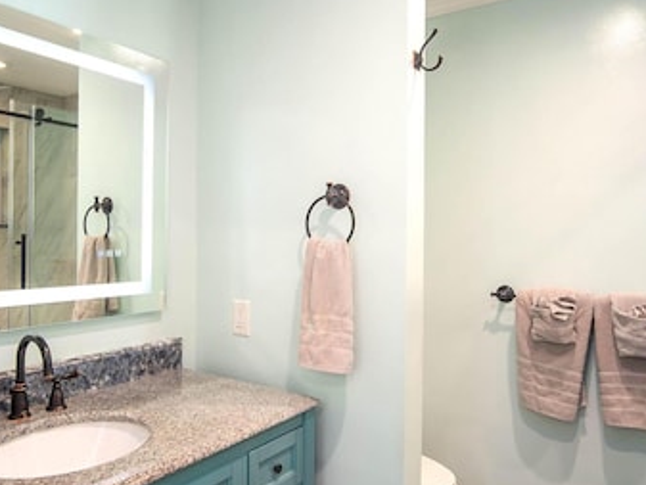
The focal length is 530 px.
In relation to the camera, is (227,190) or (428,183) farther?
(428,183)

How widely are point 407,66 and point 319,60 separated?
307mm

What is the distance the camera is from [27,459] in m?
1.31

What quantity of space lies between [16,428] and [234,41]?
146 cm

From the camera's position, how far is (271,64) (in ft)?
6.07

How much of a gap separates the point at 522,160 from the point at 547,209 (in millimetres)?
246

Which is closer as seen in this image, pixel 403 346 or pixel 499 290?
pixel 403 346

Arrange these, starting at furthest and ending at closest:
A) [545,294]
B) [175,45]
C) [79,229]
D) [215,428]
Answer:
1. [545,294]
2. [175,45]
3. [79,229]
4. [215,428]

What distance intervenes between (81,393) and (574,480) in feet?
6.58

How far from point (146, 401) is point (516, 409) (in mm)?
1660

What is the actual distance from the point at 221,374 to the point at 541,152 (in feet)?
5.44

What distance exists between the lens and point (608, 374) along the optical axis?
7.23ft

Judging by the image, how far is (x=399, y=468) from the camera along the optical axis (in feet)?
5.31

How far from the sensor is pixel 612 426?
7.34 ft

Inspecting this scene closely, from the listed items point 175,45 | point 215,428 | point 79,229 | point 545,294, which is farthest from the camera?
point 545,294

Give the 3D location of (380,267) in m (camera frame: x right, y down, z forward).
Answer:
(0.17, 0.08, 1.65)

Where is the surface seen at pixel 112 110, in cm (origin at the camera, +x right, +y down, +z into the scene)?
(-72, -45, 172)

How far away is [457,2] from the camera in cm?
259

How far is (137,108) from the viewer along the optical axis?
1.81 metres

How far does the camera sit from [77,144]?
63.4 inches

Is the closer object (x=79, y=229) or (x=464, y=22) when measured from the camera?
(x=79, y=229)

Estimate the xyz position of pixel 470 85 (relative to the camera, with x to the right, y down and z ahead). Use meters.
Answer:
(0.68, -0.74, 2.58)

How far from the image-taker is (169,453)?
3.93 feet
